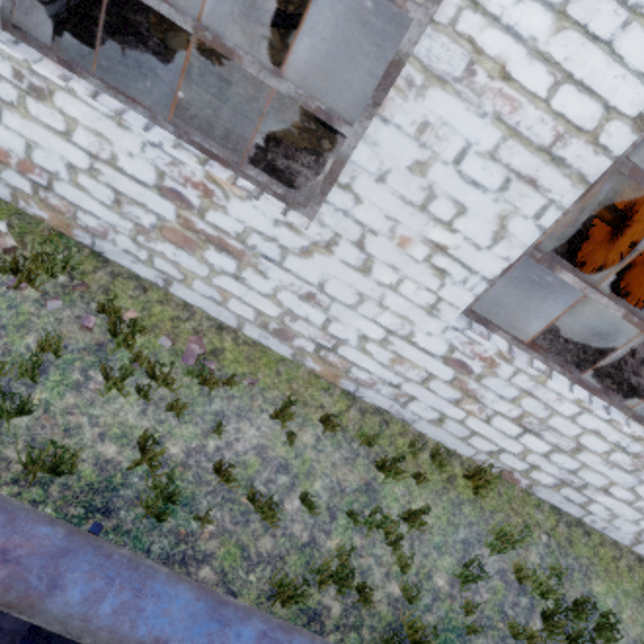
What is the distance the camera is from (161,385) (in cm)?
633

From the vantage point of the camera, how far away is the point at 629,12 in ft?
11.9

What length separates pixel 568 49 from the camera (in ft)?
12.8

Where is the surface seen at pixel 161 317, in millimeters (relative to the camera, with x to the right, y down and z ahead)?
(-1613, -37, 6763)

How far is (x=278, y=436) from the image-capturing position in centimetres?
651

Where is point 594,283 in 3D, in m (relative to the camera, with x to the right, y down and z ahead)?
(2.43, -0.34, 5.27)

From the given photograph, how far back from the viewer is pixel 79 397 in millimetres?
5969

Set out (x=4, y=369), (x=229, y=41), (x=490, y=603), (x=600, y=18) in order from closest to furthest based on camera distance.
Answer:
(x=600, y=18), (x=229, y=41), (x=4, y=369), (x=490, y=603)

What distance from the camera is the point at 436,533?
6580 millimetres

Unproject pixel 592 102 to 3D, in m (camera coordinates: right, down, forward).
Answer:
(1.84, -1.48, 4.05)

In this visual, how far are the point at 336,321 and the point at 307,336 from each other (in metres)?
0.47

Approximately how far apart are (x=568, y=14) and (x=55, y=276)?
201 inches

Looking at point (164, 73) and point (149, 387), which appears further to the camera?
point (164, 73)

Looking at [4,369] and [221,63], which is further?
[221,63]

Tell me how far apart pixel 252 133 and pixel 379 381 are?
151 inches

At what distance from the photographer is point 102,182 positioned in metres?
6.17

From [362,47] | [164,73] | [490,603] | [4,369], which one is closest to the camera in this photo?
[4,369]

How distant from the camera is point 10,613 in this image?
159 inches

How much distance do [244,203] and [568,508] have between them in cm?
528

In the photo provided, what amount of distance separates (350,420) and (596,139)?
3976 mm

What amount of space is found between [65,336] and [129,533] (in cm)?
191

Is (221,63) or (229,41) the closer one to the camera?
(229,41)

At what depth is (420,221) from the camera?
5.21 metres
